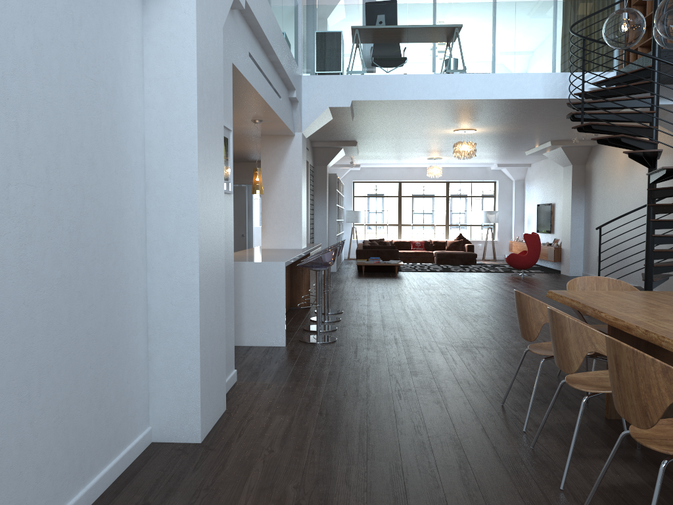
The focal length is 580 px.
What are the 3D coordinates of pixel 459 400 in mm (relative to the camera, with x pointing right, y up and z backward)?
(875, -1057, -4158)

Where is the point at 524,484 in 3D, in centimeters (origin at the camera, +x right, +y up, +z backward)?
(92, -113, -285)

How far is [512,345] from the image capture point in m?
5.99

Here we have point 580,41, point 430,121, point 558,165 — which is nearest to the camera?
point 580,41

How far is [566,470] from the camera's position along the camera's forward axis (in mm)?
2794

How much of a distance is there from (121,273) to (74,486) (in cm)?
101

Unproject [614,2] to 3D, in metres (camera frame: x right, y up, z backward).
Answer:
(3.87, 3.47, -8.12)

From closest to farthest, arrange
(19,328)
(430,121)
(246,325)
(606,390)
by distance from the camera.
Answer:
(19,328)
(606,390)
(246,325)
(430,121)

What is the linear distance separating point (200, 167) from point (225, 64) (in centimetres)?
133

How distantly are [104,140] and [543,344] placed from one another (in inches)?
118

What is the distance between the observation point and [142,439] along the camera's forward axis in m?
3.24

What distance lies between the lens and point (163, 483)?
112 inches

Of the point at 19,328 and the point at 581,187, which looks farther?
the point at 581,187

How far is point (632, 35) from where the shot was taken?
137 inches

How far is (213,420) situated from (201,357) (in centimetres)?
53

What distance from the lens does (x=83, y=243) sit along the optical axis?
2572 mm

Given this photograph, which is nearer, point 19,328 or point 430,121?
point 19,328

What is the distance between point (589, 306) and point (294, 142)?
18.3 ft

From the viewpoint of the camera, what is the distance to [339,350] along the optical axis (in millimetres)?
5731

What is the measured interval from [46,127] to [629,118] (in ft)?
19.9

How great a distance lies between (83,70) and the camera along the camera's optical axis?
256cm

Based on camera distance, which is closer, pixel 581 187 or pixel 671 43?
pixel 671 43

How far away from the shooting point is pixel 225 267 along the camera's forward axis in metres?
4.34
